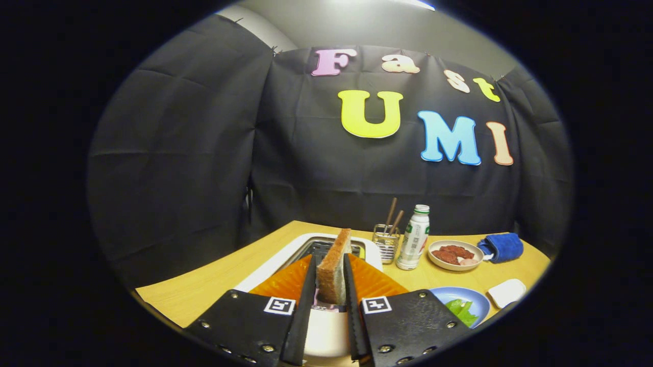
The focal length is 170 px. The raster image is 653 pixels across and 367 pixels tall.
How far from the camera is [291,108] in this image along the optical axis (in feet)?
2.53

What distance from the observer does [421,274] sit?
0.35 metres

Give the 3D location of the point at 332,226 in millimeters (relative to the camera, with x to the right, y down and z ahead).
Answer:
(3, 199, 774)

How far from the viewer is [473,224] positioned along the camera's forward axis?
624 millimetres

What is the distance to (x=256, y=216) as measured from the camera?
882mm

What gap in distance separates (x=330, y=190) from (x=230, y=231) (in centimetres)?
57.4

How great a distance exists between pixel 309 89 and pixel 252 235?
1015mm

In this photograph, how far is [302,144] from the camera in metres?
0.77

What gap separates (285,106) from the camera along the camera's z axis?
775 mm

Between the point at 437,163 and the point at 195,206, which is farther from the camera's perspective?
the point at 437,163

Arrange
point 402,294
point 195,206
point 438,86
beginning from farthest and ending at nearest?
point 438,86, point 195,206, point 402,294

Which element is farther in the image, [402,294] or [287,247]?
[287,247]

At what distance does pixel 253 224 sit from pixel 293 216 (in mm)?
288

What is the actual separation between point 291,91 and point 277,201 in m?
0.71

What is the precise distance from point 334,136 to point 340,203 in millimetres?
359

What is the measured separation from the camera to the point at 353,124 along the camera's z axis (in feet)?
2.39

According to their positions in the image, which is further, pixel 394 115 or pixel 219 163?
pixel 394 115

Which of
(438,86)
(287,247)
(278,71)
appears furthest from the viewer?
(278,71)

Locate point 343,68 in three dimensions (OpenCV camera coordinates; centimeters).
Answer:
(6.6, -82.0, 72.8)

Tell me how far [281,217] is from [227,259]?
0.47 meters

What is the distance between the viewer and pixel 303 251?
7.97 inches

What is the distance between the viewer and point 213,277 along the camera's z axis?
0.898 ft

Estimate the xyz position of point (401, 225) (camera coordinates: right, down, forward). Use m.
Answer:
(0.321, 0.185, 0.707)
